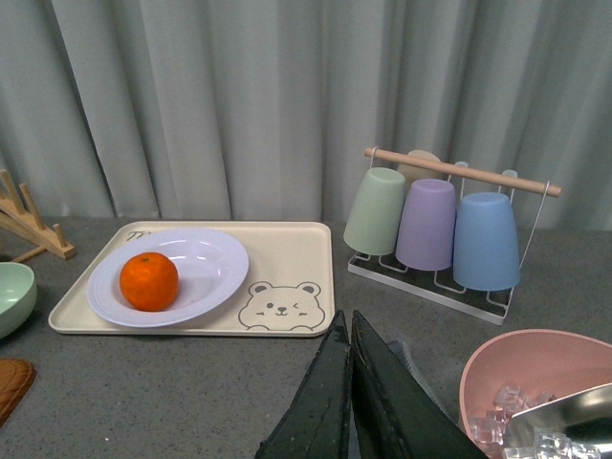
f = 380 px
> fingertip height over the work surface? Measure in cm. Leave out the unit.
29.3
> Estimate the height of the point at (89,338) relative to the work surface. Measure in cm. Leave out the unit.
0.0
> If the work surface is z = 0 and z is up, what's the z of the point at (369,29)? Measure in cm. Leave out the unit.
33.7
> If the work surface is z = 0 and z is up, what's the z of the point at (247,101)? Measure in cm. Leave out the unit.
23.2
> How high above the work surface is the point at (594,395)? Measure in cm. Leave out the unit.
8.7
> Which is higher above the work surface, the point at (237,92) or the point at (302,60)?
point at (302,60)
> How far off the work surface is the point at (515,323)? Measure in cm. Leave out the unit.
0.0
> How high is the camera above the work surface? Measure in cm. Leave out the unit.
36.4
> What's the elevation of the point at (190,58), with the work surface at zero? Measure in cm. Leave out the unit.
29.9
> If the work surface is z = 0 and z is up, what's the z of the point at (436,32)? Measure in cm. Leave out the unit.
33.4
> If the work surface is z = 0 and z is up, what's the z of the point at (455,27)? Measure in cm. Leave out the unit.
34.1
